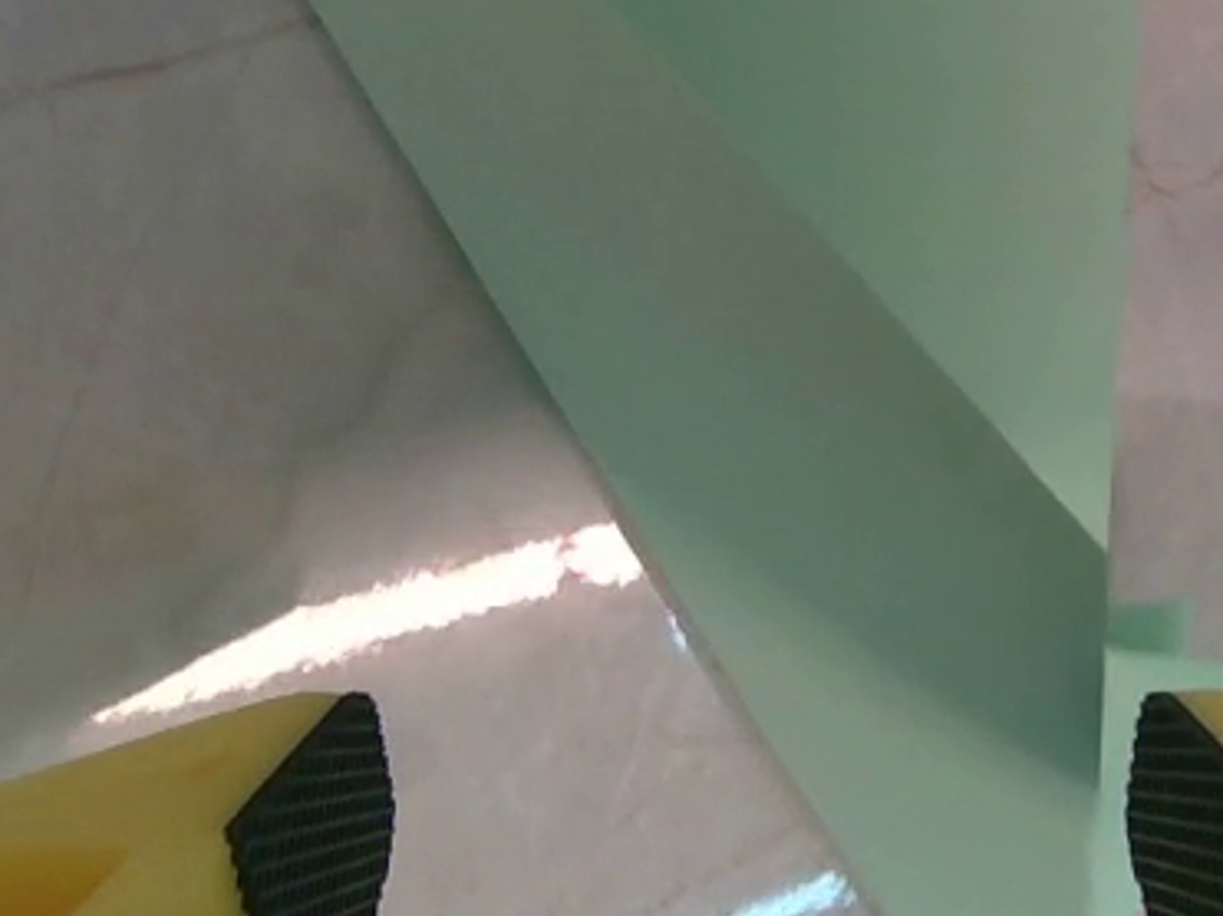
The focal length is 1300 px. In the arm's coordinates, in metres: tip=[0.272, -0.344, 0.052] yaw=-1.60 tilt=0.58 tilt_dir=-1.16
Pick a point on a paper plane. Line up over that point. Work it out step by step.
Paper plane: at (799, 133)
Going straight down, the gripper lands at: (577, 585)
Gap right in the image ≈ 0.022 m
Gap up in the image ≈ 0.041 m
Image right, in the arm's axes = (cos(yaw), sin(yaw)) = (cos(-1.60), sin(-1.60)) = (-0.029, -1.000)
Image up, in the arm's axes = (-sin(yaw), cos(yaw)) = (1.000, -0.029)
Move = gap right × image right + gap up × image up = 0.022 × (-0.029, -1.000) + 0.041 × (1.000, -0.029) = (0.040, -0.023) m
New position = tip + move = (0.272, -0.344) + (0.040, -0.023) = (0.312, -0.367) m
Length of the move = √(0.040² + (-0.023)²) = 0.046 m
Already lined up (within 0.02 m)? 0.046 ≥ 0.02, so no
